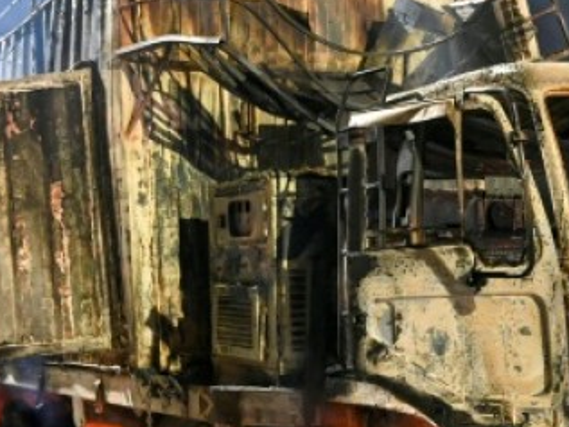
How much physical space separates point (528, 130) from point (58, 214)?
3.64 metres

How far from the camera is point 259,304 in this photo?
5.95m

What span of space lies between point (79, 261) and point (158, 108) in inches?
45.7

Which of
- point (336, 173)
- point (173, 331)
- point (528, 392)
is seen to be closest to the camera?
point (528, 392)

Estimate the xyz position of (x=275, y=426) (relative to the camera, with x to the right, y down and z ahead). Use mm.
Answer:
(-50, 1085, 5673)

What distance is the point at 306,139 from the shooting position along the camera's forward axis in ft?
22.9

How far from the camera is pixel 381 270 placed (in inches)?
200

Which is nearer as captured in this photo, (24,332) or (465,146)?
(465,146)

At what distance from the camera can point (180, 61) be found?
6786mm

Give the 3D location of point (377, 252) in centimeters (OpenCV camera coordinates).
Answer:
(42, 18, 509)

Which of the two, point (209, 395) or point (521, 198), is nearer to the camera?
point (521, 198)

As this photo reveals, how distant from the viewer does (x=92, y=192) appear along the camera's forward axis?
7.16 meters

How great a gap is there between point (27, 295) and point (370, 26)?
9.65 feet

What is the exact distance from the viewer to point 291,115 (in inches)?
278

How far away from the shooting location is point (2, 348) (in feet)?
23.5

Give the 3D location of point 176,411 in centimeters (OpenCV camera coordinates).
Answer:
(-64, 117, 652)

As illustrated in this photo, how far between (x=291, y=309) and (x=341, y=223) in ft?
2.02

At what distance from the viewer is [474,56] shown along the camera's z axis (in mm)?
7225

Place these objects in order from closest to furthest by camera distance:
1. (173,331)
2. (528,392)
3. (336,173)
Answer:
(528,392) < (336,173) < (173,331)

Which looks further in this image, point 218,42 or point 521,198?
point 218,42

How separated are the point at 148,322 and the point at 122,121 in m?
1.25

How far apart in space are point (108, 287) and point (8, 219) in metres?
0.84

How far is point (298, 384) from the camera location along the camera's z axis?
18.7 feet
